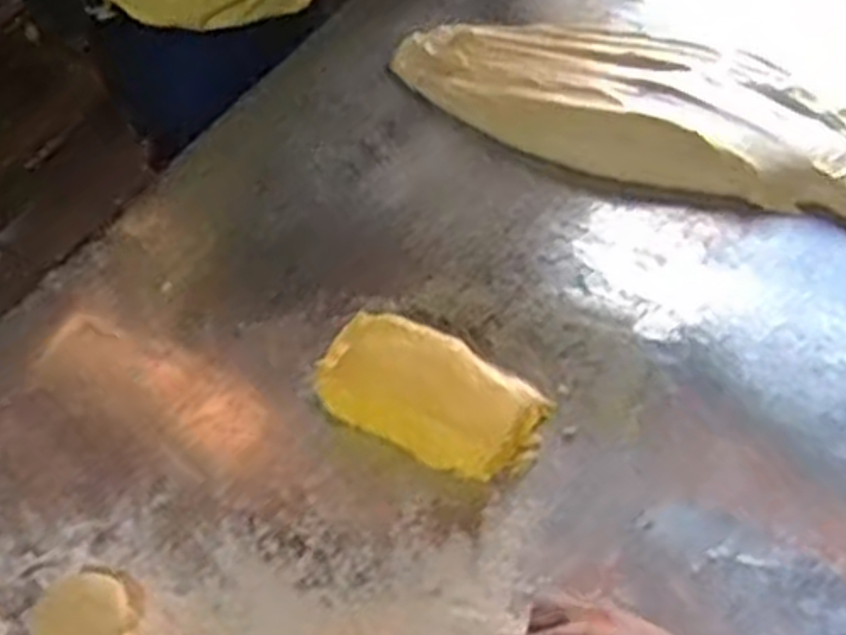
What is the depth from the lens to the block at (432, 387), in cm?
73.5
